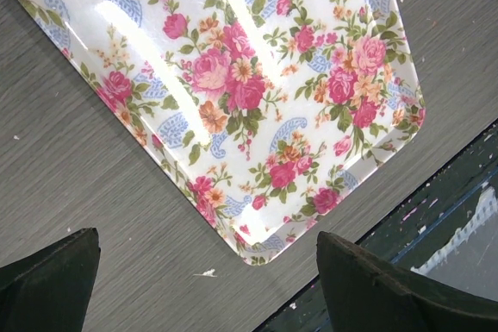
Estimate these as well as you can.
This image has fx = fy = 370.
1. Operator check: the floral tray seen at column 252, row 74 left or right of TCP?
That's right.
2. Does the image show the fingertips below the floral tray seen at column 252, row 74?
Yes.
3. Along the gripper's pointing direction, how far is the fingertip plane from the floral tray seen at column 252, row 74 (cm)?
15.3 centimeters from the fingertips.
